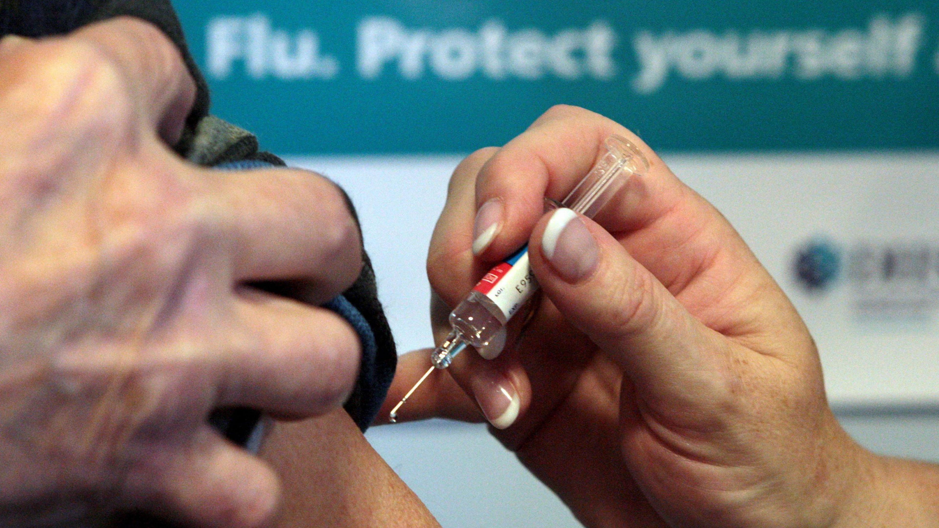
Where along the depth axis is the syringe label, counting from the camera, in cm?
24.1
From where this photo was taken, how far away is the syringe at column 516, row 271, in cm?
24.3
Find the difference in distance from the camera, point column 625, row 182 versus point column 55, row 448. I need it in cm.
12.8
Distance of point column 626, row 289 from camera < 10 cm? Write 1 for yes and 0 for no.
0
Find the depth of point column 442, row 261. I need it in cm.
26.1
